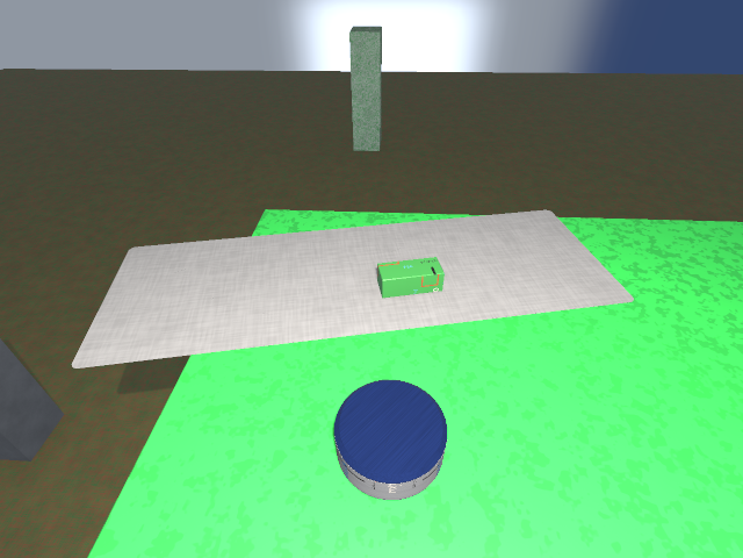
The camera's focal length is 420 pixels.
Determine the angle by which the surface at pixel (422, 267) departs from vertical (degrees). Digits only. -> 90
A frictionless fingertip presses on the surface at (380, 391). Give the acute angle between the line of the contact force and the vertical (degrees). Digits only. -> 0
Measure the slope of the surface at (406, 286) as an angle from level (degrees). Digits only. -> 90
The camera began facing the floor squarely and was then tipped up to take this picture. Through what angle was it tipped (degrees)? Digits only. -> 50
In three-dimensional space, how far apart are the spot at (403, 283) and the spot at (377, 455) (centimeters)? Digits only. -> 20.7
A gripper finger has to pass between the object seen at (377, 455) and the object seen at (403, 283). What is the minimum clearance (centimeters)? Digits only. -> 13.3
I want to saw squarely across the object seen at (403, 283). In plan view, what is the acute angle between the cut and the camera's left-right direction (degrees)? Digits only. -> 81
